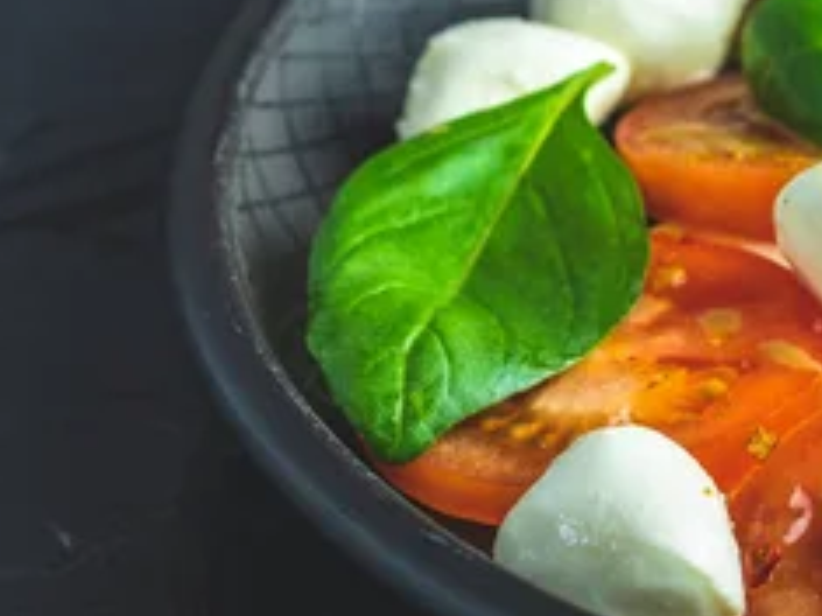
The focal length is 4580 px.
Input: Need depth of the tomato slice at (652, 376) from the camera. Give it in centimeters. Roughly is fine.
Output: About 57 cm
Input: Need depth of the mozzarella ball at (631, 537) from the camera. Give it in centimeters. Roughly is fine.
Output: About 53 cm
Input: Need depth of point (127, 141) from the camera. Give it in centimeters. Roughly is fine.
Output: About 69 cm
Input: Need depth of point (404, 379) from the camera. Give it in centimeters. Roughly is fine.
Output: About 56 cm
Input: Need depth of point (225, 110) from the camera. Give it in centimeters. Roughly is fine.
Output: About 61 cm
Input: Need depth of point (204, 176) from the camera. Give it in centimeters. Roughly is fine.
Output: About 59 cm
